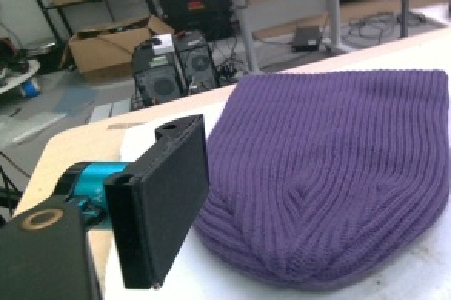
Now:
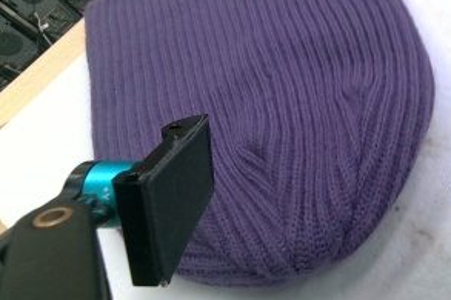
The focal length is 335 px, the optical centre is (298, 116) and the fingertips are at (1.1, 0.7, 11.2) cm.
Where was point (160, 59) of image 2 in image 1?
[270, 121]
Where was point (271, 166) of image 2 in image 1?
[305, 204]
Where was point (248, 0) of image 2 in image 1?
[344, 111]
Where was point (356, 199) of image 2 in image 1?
[350, 243]
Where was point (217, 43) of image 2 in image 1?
[311, 127]
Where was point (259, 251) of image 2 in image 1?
[270, 245]
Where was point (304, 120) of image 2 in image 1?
[341, 189]
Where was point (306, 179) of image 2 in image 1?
[324, 220]
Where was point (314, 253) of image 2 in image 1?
[305, 262]
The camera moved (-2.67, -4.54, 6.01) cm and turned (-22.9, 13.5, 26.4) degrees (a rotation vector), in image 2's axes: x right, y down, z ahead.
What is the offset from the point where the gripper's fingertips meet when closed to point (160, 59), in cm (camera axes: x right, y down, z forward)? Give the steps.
Same point in image 1: (270, 121)
Lens distortion: small
With the camera's turn undone = (270, 121) rotated by (22.9, -13.5, -26.4) degrees = (157, 15)
Shift in y = 15 − 59 = -44 px
Pixels from centre = 15 − 116 = -101 px
Depth = (focal length × move down − pixels from centre × move ahead) / shift = (335 × (-4.54) − (-101) × 6.01) / (-44) = (-1520.9 − (-607.01)) / (-44) = -913.89 / (-44) = 20.8 cm
Right of the camera = (x − centre x) × depth / focal length = (160 − 298) × 20.8 / 335 = -8.6 cm
Down from the camera = (y − centre y) × depth / focal length = (59 − 116) × 20.8 / 335 = -3.5 cm
From the fingertips = (right, down, depth) − fingertips = (-8.6, -3.5, 20.8) − (1.1, 0.7, 11.2) = (-9.7, -4.2, 9.6) cm
Between the fingers? no
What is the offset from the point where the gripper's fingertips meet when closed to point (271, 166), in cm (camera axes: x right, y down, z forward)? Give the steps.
Same point in image 1: (305, 204)
Lens distortion: small
With the camera's turn undone = (305, 204) rotated by (22.9, -13.5, -26.4) degrees = (235, 78)
Shift in y = 78 − 166 = -88 px
Pixels from centre = 78 − 116 = -38 px
Depth = (focal length × move down − pixels from centre × move ahead) / shift = (335 × (-4.54) − (-38) × 6.01) / (-88) = (-1520.9 − (-228.38)) / (-88) = -1292.52 / (-88) = 14.7 cm
Right of the camera = (x − centre x) × depth / focal length = (271 − 298) × 14.7 / 335 = -1.2 cm
Down from the camera = (y − centre y) × depth / focal length = (166 − 116) × 14.7 / 335 = 2.2 cm
From the fingertips = (right, down, depth) − fingertips = (-1.2, 2.2, 14.7) − (1.1, 0.7, 11.2) = (-2.3, 1.5, 3.5) cm
Between the fingers? no
